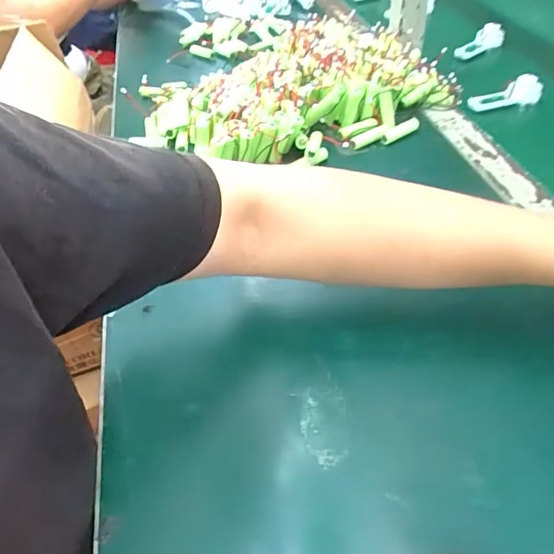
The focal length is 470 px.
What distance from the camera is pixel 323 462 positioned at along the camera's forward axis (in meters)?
0.306

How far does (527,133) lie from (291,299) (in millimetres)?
477

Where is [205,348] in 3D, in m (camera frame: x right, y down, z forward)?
(-0.057, 0.058, 0.377)

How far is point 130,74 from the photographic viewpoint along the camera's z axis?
0.927 m

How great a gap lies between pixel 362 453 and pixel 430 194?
0.181 metres

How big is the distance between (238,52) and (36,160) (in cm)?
65.4

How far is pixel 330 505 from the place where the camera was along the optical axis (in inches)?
11.42

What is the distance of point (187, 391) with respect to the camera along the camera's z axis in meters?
0.350

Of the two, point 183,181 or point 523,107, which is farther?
point 523,107

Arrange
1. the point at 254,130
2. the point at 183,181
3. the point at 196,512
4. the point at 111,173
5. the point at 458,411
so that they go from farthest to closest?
the point at 254,130, the point at 458,411, the point at 196,512, the point at 183,181, the point at 111,173

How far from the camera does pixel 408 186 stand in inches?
12.75

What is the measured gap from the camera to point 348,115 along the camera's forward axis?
0.574 metres

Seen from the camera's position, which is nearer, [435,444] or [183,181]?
[183,181]

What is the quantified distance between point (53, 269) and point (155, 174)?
2.88 inches

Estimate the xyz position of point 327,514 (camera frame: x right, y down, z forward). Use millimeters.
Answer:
(31, 146, 288)

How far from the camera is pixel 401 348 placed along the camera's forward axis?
36.7cm

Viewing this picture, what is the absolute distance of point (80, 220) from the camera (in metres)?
0.223

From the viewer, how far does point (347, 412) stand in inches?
12.93

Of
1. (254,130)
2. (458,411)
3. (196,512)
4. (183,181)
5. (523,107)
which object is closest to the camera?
(183,181)

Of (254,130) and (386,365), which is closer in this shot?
(386,365)

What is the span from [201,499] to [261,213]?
18.8 centimetres

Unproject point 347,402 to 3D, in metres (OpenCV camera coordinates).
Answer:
(0.050, 0.090, 0.334)

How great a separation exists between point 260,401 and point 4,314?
0.607ft
